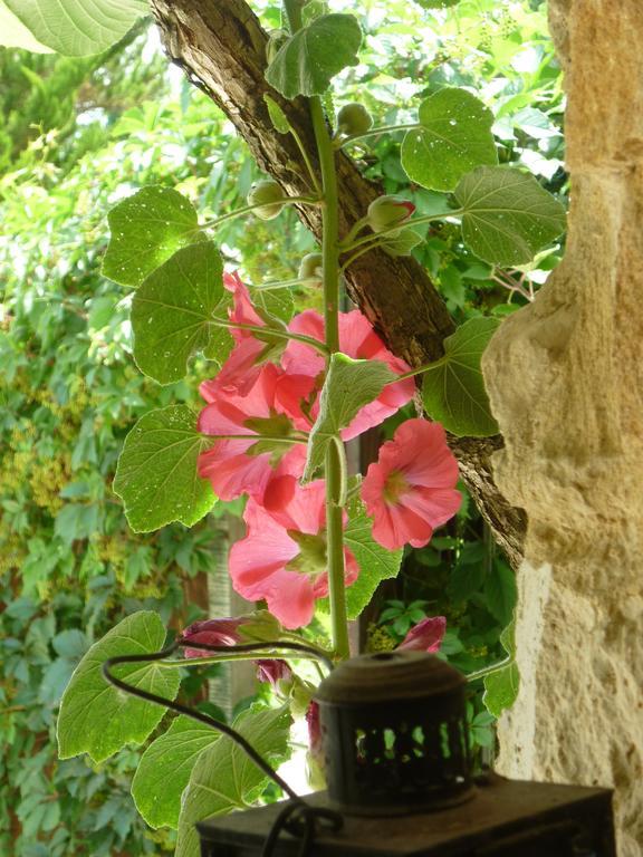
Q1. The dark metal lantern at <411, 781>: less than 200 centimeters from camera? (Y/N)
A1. Y.

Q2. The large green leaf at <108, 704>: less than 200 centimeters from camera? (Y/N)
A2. Y.

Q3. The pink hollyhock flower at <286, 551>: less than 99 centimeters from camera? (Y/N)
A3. N.

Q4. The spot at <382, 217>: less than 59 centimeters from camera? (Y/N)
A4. N.

